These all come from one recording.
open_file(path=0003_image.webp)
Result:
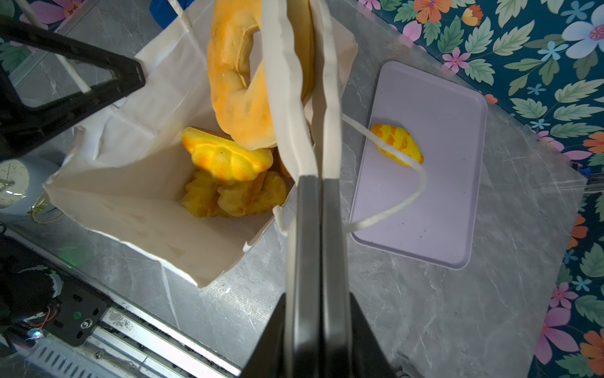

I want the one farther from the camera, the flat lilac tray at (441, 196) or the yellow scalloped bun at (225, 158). The flat lilac tray
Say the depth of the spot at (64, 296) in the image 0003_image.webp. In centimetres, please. 32.9 centimeters
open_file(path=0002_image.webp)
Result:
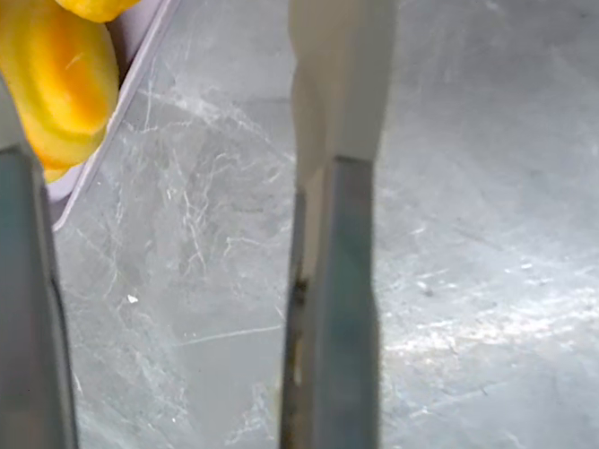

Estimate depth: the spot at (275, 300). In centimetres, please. 22.3 centimeters
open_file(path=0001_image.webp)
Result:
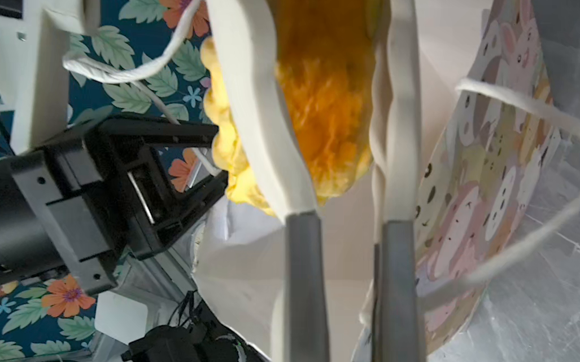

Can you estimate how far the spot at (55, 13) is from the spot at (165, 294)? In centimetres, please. 55.7 centimeters
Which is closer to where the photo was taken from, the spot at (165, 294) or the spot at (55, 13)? The spot at (55, 13)
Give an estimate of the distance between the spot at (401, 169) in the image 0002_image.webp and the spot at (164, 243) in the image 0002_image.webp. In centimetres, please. 10.5 centimeters
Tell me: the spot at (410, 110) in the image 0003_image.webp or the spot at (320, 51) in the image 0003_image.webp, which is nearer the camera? The spot at (320, 51) in the image 0003_image.webp
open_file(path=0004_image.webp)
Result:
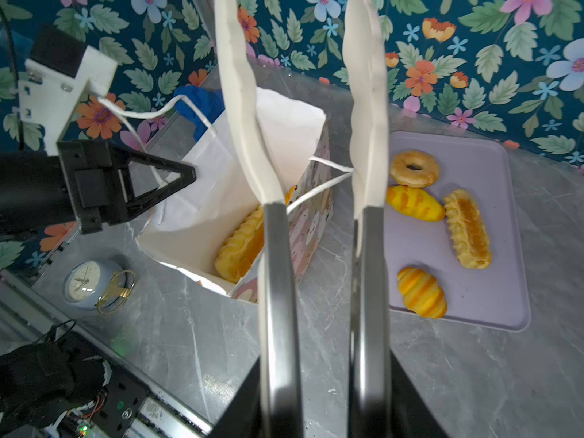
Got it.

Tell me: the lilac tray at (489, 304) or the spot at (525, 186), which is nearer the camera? The lilac tray at (489, 304)
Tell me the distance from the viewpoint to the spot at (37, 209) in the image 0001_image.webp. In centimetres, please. 17.7 centimeters
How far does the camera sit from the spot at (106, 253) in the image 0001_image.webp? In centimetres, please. 18.9 centimeters
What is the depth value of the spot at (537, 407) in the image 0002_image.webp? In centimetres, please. 19.0 centimeters
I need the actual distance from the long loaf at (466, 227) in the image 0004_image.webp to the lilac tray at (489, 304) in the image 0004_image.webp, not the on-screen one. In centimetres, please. 13.4 centimeters
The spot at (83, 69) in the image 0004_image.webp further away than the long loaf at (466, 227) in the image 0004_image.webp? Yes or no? No
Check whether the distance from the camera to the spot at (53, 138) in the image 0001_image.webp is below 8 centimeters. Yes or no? No
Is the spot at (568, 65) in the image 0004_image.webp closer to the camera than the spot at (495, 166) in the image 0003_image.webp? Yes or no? Yes
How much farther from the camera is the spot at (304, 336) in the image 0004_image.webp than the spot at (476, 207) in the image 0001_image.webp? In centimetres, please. 24.2 centimeters
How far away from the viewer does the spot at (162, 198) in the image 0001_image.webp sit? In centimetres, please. 21.6 centimeters
